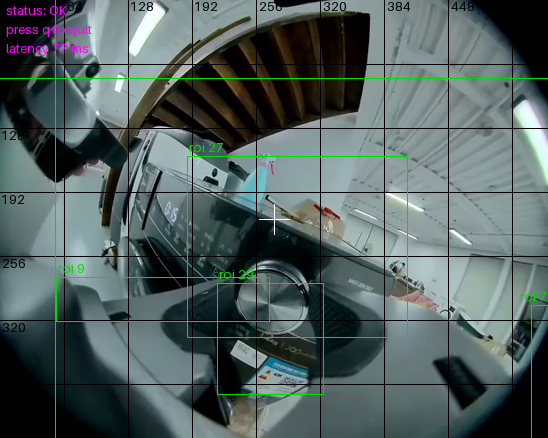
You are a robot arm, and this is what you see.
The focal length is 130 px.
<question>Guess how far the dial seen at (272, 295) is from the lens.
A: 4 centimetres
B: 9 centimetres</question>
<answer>B: 9 centimetres</answer>
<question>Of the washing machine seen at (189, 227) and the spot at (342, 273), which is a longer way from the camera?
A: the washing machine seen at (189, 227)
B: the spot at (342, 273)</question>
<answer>A: the washing machine seen at (189, 227)</answer>
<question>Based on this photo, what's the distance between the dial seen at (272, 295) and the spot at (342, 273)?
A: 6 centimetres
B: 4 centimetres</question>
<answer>A: 6 centimetres</answer>
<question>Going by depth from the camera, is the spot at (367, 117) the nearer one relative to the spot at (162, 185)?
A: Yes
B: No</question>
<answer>B: No</answer>
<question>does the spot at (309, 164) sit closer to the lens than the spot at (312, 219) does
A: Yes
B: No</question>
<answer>B: No</answer>
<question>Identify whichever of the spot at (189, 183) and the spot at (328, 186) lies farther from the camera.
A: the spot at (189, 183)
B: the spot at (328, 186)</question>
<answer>B: the spot at (328, 186)</answer>
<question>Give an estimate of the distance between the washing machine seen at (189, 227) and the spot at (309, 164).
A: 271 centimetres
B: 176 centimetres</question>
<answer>B: 176 centimetres</answer>
